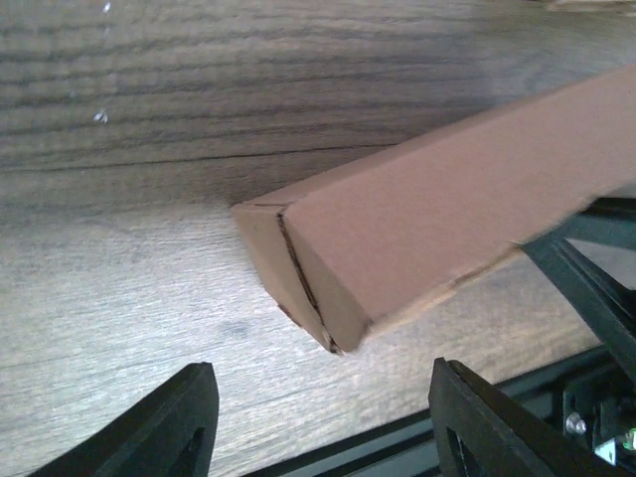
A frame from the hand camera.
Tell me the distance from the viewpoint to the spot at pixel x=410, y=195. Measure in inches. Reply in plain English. The z-distance from the camera to the spot at pixel x=410, y=195 is 4.4 inches.
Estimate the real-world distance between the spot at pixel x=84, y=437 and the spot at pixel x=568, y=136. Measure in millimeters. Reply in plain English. Measured in 3D, the distance from the spot at pixel x=84, y=437 to the spot at pixel x=568, y=136 is 244 millimeters.
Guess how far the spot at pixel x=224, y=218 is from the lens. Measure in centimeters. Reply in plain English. Relative to the camera, the spot at pixel x=224, y=218 sits at a depth of 19.9 centimeters.
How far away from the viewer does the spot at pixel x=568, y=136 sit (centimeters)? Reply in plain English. Seen from the camera, the spot at pixel x=568, y=136 lies at a depth of 12.8 centimeters.
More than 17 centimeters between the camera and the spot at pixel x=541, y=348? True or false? True.
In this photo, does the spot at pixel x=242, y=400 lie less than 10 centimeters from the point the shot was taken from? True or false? False.
